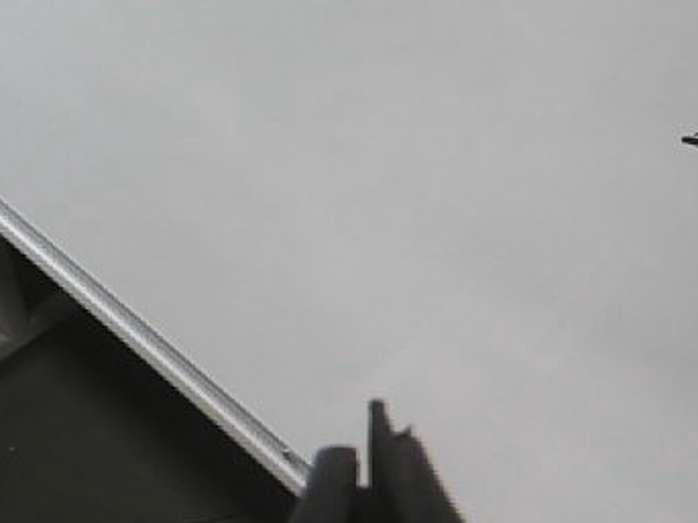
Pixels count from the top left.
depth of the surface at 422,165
43.2 cm.
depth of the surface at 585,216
39.4 cm.
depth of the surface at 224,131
49.1 cm.
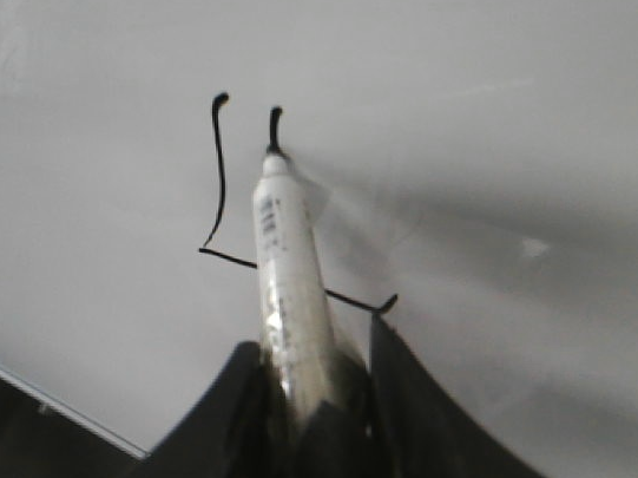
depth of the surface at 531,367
18.0 cm.
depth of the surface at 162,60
18.1 cm.
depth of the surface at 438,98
14.3 cm.
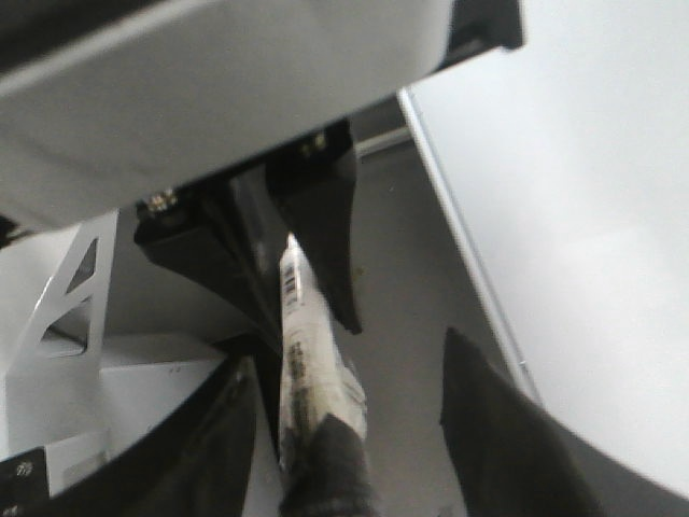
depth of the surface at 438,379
111.5 cm.
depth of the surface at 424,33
5.4 cm.
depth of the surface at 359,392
14.9 cm.
